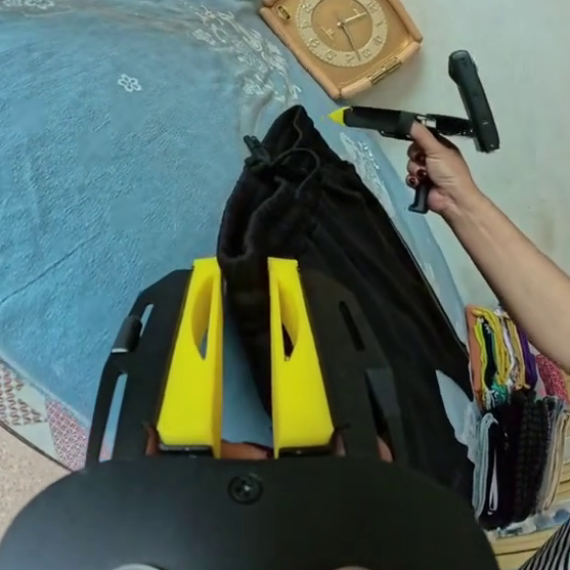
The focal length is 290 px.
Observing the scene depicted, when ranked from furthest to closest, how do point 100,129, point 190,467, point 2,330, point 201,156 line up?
1. point 201,156
2. point 100,129
3. point 2,330
4. point 190,467

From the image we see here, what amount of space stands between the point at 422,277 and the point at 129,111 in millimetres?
794

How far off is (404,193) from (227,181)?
101.1 centimetres

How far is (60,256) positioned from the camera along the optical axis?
0.155m

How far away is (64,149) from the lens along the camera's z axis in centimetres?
16.9

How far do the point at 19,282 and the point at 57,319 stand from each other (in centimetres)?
3.6

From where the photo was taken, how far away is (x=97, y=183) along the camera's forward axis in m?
0.188

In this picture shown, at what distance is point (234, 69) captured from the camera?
0.433m

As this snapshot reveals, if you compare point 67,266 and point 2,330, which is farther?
point 67,266

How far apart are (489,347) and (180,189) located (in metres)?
1.544

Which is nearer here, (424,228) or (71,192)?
(71,192)

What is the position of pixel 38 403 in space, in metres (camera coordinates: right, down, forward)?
(-0.667, 0.346, 0.565)

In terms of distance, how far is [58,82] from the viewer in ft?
0.554

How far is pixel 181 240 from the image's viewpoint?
0.781ft

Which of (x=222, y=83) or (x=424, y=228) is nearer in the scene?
(x=222, y=83)

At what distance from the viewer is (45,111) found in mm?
157

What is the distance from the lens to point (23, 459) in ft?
1.559

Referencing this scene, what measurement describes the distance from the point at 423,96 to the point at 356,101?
0.277 metres

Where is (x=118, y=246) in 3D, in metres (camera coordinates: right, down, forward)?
(-0.125, -0.029, 0.190)

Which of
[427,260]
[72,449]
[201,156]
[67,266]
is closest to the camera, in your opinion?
[67,266]

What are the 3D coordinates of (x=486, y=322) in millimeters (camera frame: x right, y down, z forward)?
(1066, 206, 1316)

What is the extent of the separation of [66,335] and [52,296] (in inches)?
1.08

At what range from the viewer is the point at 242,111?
396mm
